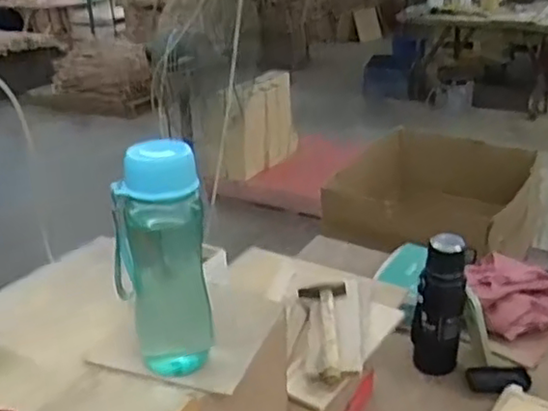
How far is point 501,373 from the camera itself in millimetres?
1170

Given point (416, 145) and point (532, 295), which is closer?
point (532, 295)

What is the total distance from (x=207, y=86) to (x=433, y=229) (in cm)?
80.2

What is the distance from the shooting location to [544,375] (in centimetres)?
117.8

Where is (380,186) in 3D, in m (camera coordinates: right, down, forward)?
(0.345, -0.061, 2.099)

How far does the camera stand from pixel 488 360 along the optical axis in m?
1.180

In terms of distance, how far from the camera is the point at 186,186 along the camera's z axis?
59.3 centimetres

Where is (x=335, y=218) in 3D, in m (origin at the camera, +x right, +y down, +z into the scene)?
(0.162, 0.034, 1.712)

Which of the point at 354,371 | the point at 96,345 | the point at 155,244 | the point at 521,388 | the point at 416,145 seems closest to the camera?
the point at 155,244

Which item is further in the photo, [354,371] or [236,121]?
[236,121]

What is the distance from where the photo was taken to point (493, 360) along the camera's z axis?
118.8cm

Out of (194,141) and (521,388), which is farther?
(194,141)

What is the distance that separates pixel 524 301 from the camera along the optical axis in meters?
1.255

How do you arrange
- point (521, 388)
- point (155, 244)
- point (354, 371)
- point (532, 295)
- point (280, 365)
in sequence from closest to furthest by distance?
point (155, 244) → point (280, 365) → point (354, 371) → point (521, 388) → point (532, 295)

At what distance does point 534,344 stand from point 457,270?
10.33 inches

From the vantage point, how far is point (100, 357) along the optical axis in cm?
69.4

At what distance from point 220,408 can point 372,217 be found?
104.5cm

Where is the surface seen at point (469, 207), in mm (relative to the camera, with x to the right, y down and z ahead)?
(473, 6, 1575)

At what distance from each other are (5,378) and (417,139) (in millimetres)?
1565

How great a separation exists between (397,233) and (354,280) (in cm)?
56.2

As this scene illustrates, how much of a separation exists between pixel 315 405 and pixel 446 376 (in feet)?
1.370

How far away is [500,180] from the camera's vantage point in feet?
6.134

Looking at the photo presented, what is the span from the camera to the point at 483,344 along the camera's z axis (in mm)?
1167
